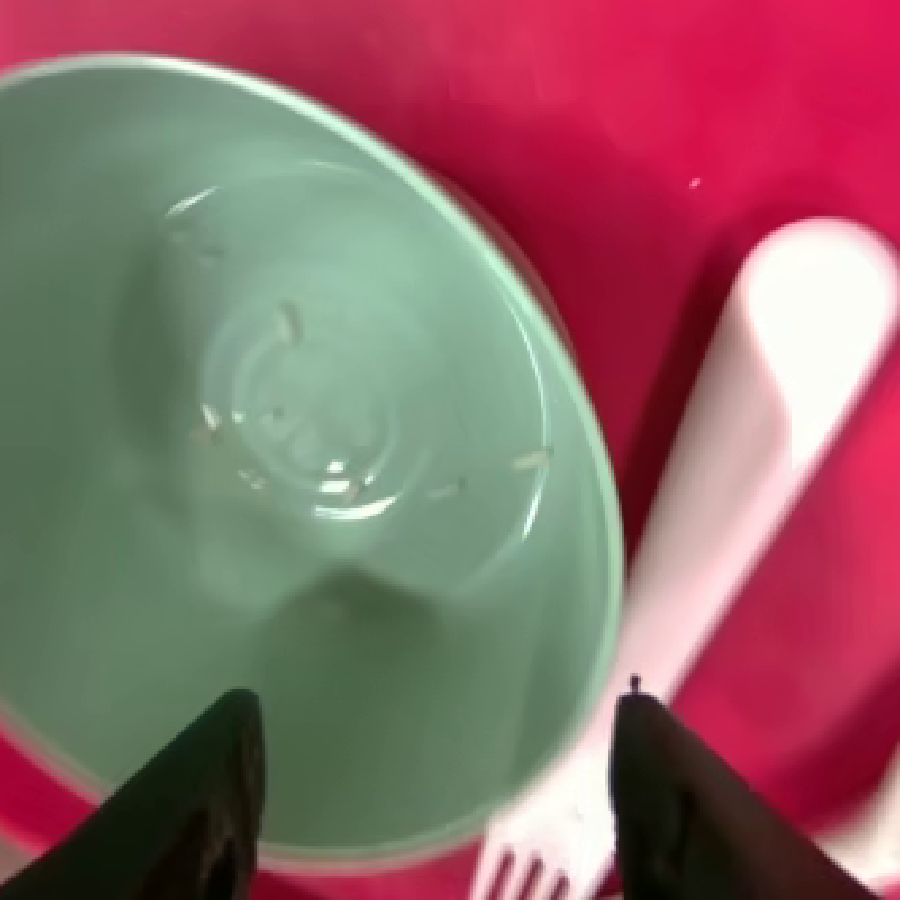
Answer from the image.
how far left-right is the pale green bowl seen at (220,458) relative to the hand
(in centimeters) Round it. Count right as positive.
-4
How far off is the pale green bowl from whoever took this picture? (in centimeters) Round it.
16
